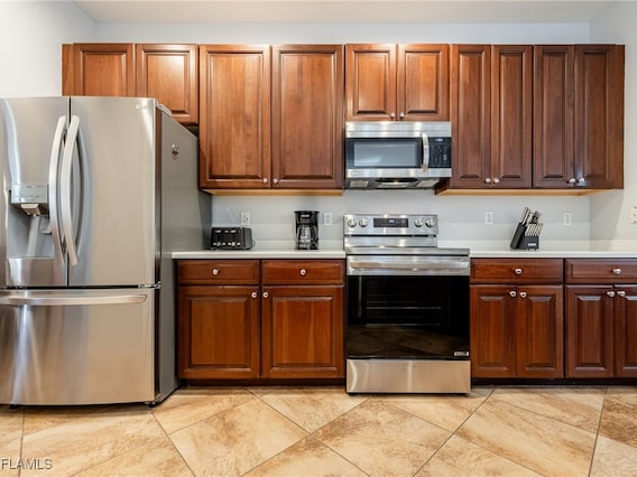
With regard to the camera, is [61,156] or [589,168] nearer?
[61,156]

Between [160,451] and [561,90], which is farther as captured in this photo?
[561,90]

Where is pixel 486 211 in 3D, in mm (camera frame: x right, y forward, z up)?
(1402, 2544, 229)

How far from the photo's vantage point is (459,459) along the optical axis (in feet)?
4.43

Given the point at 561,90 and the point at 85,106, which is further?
the point at 561,90

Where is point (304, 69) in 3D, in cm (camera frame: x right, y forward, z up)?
(-10, 227, 122)

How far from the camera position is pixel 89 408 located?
1881 millimetres

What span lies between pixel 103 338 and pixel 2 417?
2.29ft

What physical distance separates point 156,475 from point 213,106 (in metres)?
2.17

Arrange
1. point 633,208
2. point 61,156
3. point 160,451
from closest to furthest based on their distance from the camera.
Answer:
point 160,451 < point 61,156 < point 633,208

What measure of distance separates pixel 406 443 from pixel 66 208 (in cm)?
209

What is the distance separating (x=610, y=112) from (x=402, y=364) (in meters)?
2.31

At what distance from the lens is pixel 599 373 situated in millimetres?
1891

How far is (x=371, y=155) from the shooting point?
2.18 metres

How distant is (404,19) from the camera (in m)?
2.52

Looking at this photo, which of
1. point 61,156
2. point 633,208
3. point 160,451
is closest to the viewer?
point 160,451

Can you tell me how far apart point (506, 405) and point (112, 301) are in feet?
7.59

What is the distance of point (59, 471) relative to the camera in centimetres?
138

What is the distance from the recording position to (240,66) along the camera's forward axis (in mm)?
2292

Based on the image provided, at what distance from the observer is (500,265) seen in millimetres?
1937

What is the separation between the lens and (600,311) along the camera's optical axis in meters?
1.90

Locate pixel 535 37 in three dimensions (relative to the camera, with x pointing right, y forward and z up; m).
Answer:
(1.80, 2.51, 1.67)

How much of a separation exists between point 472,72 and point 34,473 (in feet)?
10.8
